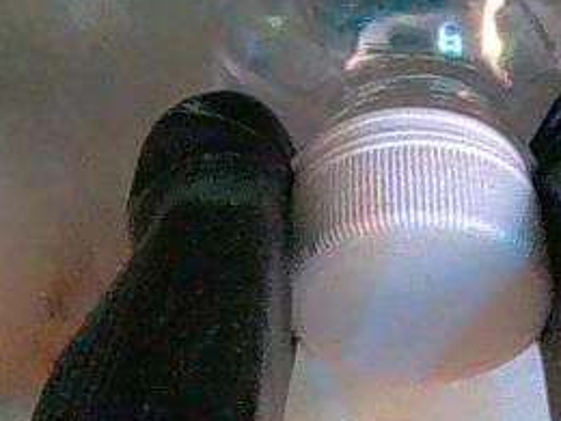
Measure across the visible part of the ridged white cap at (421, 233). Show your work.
Real span ≈ 2.9 cm
Opposite edges: (421, 109), (421, 378)
Apparent span = 378 - 109 = 269 px
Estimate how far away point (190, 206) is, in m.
0.076
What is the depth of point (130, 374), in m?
0.062
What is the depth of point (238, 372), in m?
0.063
